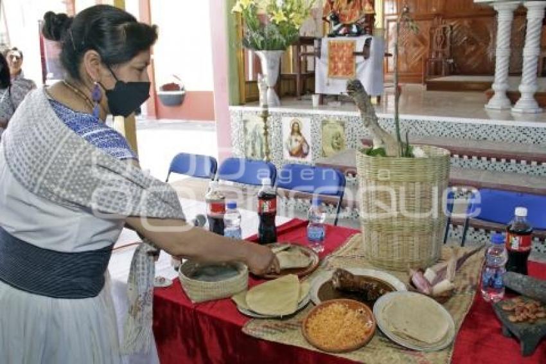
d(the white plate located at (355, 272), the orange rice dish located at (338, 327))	0.4 m
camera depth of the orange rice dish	2.3 m
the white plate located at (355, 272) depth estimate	2.6 m
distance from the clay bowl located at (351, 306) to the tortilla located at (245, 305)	0.3 m
